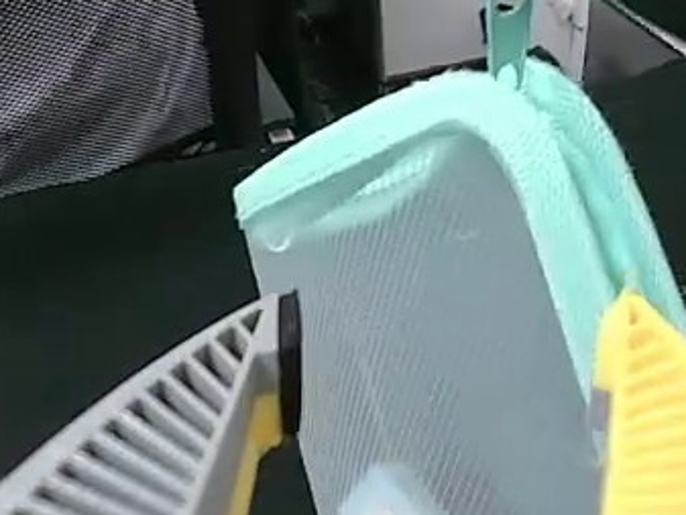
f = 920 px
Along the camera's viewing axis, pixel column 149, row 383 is 11.1 centimeters out.
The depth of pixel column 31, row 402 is 48.9 centimeters.
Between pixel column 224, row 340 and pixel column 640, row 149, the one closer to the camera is pixel column 224, row 340.
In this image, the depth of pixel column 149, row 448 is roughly 10.1 centimeters.
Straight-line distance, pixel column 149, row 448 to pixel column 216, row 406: 1.2 centimeters.
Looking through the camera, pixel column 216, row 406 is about 11.1 centimeters away.
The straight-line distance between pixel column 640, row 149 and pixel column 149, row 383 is 48.8 centimeters.
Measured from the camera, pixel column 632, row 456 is 10.5 centimeters away.
